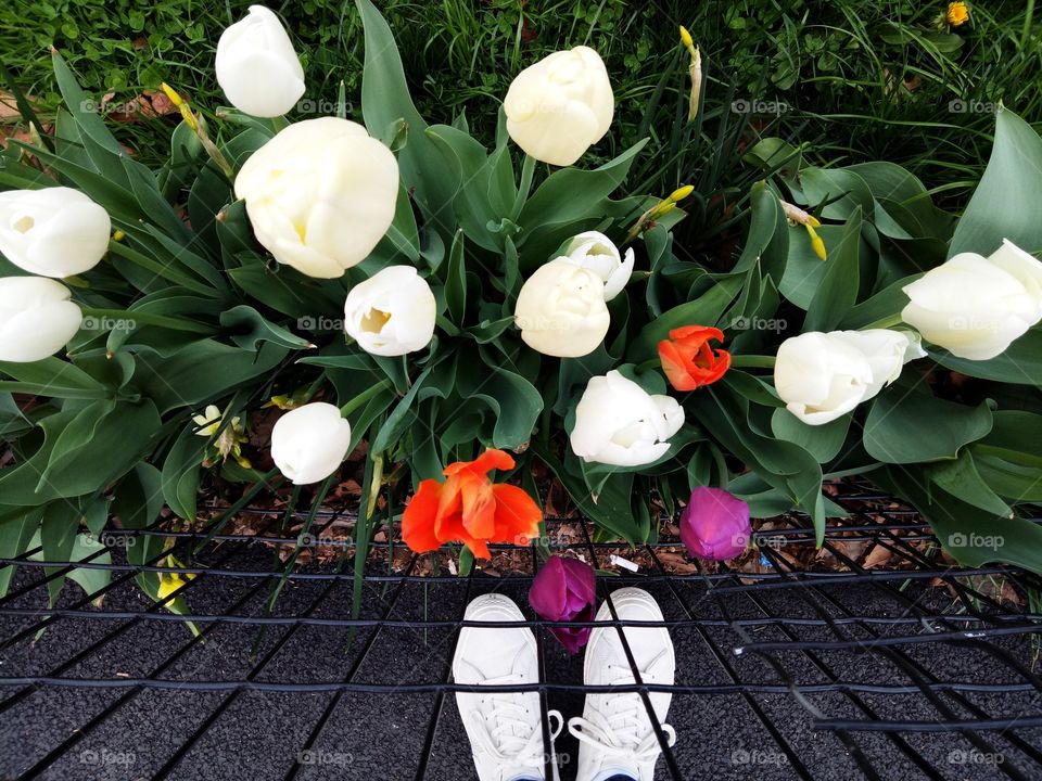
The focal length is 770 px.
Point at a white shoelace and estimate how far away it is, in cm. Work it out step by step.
Position in the image: (622, 728)
Endpoints: (569, 719), (675, 738)
Apparent span = √((675 - 569)² + (738 - 719)²) = 108 px
Real span ≈ 11.8 cm
Depth = focal length · real span / apparent span = 770 · 11.8 / 108 = 84.1 cm
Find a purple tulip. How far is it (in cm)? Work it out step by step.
Position in the image: (566, 598)
Endpoints: (557, 555), (575, 652)
Apparent span = √((575 - 557)² + (652 - 555)²) = 99 px
Real span ≈ 6.8 cm
Depth = focal length · real span / apparent span = 770 · 6.8 / 99 = 52.9 cm
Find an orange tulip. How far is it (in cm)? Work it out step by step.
Position in the image: (470, 509)
Endpoints: (402, 520), (532, 499)
Apparent span = √((532 - 402)² + (520 - 499)²) = 132 px
Real span ≈ 6.8 cm
Depth = focal length · real span / apparent span = 770 · 6.8 / 132 = 39.7 cm
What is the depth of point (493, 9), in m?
0.738
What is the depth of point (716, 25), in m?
0.721
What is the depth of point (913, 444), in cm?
48.4
